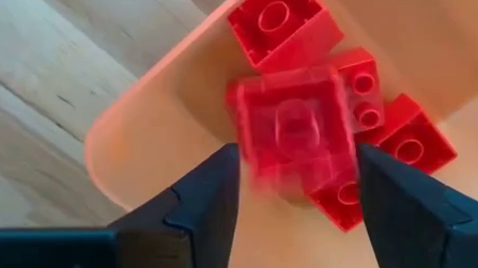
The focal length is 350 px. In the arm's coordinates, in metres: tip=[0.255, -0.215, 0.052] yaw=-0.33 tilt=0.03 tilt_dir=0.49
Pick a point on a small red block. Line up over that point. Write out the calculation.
Small red block: pixel (288, 33)
Spot straight below the gripper: (294, 127)
Error right in the image: about -0.003 m
Error up in the image: about 0.034 m
Image right, in the arm's axes = (cos(yaw), sin(yaw)) = (cos(-0.33), sin(-0.33)) = (0.946, -0.324)
Image up, in the arm's axes = (-sin(yaw), cos(yaw)) = (0.324, 0.946)
Move = error right * image right + error up * image up = -0.003 * (0.946, -0.324) + 0.034 * (0.324, 0.946) = (0.008, 0.033) m
New position = tip + move = (0.255, -0.215) + (0.008, 0.033) = (0.263, -0.182) m
Length of the move = sqrt(0.008^2 + 0.033^2) = 0.034 m
Lined up already (within 0.02 m)? 0.034 >= 0.02, so no
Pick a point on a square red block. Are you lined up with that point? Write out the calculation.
Square red block: pixel (354, 63)
Spot straight below the gripper: (294, 127)
Error right in the image: about 0.024 m
Error up in the image: about 0.021 m
Image right, in the arm's axes = (cos(yaw), sin(yaw)) = (cos(-0.33), sin(-0.33)) = (0.946, -0.324)
Image up, in the arm's axes = (-sin(yaw), cos(yaw)) = (0.324, 0.946)
Move = error right * image right + error up * image up = 0.024 * (0.946, -0.324) + 0.021 * (0.324, 0.946) = (0.030, 0.012) m
New position = tip + move = (0.255, -0.215) + (0.030, 0.012) = (0.285, -0.203) m
Length of the move = sqrt(0.030^2 + 0.012^2) = 0.032 m
Lined up (within 0.02 m)? 0.032 >= 0.02, so no
